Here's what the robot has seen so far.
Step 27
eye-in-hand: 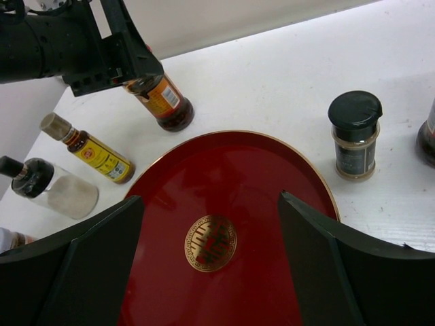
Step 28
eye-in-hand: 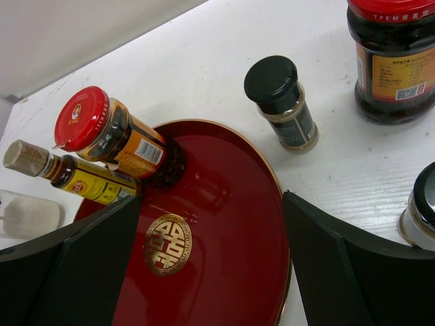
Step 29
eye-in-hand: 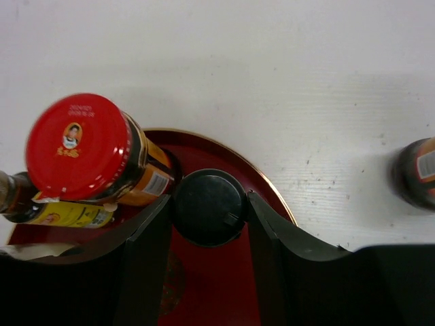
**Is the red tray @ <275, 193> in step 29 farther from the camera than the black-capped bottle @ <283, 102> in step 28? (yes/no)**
Yes

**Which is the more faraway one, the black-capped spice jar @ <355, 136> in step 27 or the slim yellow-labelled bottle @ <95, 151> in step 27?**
The slim yellow-labelled bottle

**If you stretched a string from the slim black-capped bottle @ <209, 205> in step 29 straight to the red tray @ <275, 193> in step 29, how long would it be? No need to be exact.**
5 inches

